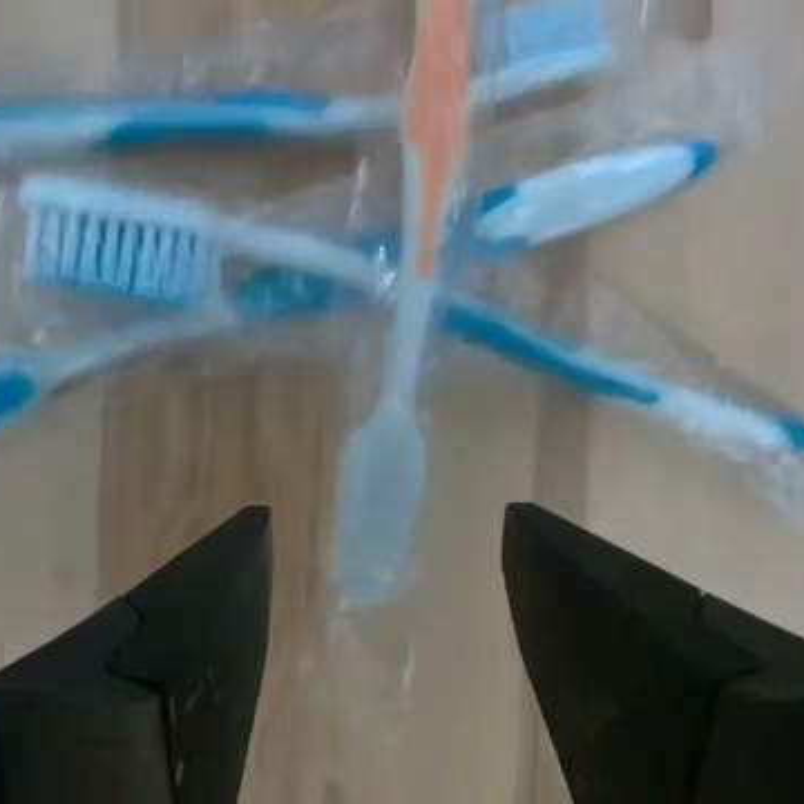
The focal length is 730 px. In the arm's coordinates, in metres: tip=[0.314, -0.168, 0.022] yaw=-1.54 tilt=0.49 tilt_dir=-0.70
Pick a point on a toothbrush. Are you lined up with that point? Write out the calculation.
Toothbrush: at (387, 450)
Going straight down, the gripper lands at: (329, 509)
Gap right in the picture ≈ 0.012 m
Gap up in the picture ≈ 0.012 m
Picture right, in the arm's axes = (cos(yaw), sin(yaw)) = (cos(-1.54), sin(-1.54)) = (0.031, -1.000)
Picture up, in the arm's axes = (-sin(yaw), cos(yaw)) = (1.000, 0.031)
Move = gap right * picture right + gap up * picture up = 0.012 * (0.031, -1.000) + 0.012 * (1.000, 0.031) = (0.012, -0.012) m
New position = tip + move = (0.314, -0.168) + (0.012, -0.012) = (0.326, -0.180) m
Length of the move = sqrt(0.012^2 + (-0.012)^2) = 0.017 m
Lined up (within 0.02 m)? 0.017 < 0.02, so yes
